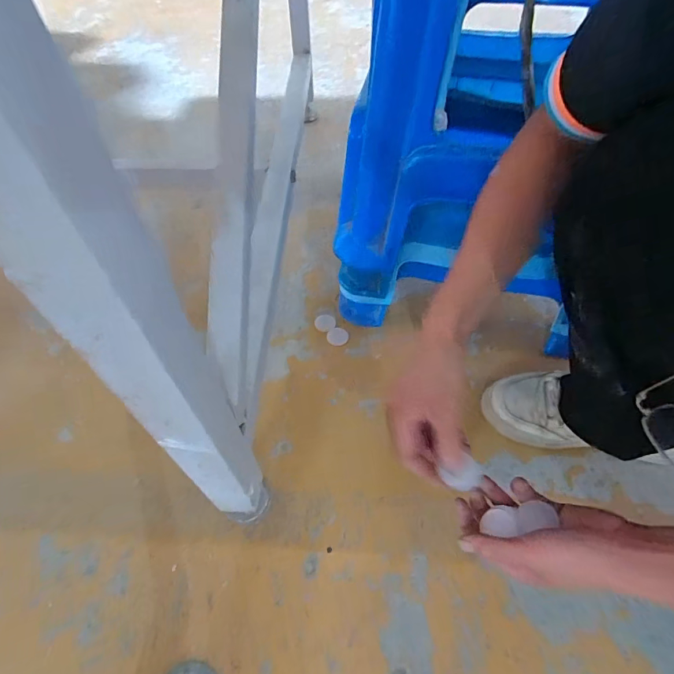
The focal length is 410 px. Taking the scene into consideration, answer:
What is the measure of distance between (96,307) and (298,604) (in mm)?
393

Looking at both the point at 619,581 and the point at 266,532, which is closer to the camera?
the point at 619,581

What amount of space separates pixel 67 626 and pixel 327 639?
0.879ft

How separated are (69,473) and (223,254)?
36.3 cm

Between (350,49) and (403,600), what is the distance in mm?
1474

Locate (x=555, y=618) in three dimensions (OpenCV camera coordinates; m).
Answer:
(0.220, 0.284, 0.412)

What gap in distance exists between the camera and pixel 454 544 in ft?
1.488

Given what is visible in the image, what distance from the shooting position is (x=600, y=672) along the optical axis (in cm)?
39.2

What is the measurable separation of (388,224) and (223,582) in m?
0.433

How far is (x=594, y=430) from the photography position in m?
0.471

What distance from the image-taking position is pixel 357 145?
1.579 feet

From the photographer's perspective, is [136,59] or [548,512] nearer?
[548,512]

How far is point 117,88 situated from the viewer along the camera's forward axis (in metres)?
1.146

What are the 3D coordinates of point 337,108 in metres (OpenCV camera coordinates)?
(0.002, -0.593, 1.065)

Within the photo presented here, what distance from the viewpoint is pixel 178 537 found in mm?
466

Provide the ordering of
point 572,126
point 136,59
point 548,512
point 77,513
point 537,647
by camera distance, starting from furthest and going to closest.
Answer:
1. point 136,59
2. point 77,513
3. point 537,647
4. point 548,512
5. point 572,126

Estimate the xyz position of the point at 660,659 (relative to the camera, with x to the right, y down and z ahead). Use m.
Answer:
(0.315, 0.314, 0.398)

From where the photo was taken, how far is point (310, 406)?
56.6 centimetres

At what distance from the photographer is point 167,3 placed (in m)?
1.592

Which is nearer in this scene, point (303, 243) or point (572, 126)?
point (572, 126)

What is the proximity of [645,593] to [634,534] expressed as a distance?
0.037m

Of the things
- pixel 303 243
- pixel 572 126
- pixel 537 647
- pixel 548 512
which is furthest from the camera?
pixel 303 243

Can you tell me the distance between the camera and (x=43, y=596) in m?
0.437
